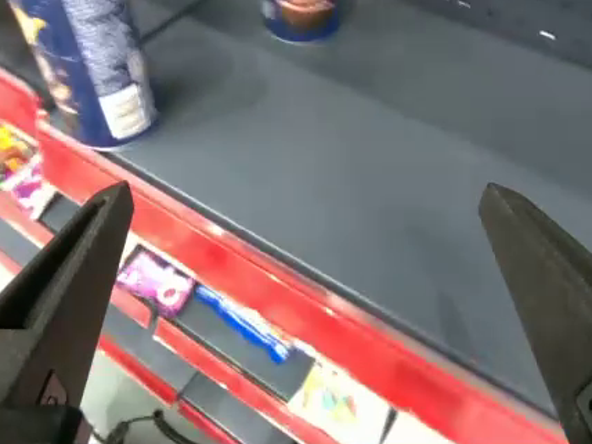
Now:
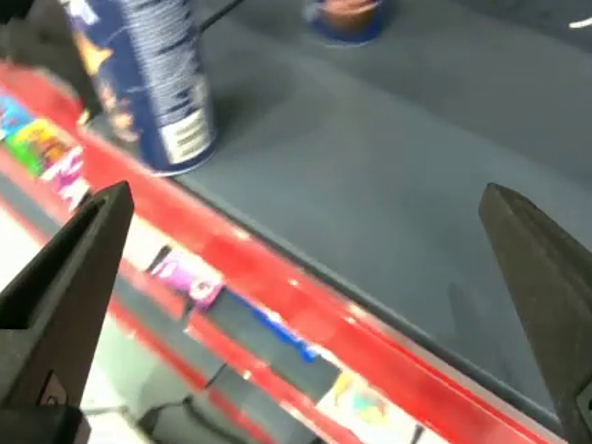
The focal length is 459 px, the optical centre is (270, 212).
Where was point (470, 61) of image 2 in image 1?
[422, 57]
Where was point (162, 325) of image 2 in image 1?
[129, 335]
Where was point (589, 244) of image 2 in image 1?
hidden
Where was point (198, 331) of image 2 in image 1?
[167, 338]
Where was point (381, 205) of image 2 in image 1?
[339, 191]
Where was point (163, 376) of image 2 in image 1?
[131, 390]
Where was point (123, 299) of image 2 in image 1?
hidden
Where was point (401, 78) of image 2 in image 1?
[357, 73]
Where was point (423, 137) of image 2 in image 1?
[379, 128]
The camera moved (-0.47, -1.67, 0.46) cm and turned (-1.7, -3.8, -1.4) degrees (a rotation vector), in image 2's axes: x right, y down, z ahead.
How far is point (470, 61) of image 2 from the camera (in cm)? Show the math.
Same point in image 1: (422, 57)
Lens distortion: small
Corrected for the turn = (422, 57) rotated by (1.7, 3.8, 1.4) degrees = (463, 42)
Disparity in y = 42 − 61 = -19 px
Pixels from centre = 42 − 212 = -170 px
Depth = (focal length × move down − pixels from centre × move ahead) / disparity = (459 × (-1.67) − (-170) × 0.46) / (-19) = (-766.53 − (-78.2)) / (-19) = -688.33 / (-19) = 36.2 cm
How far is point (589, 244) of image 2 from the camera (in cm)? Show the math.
Same point in image 1: hidden, so can't triangulate
Estimated depth ≈ 27.1 cm
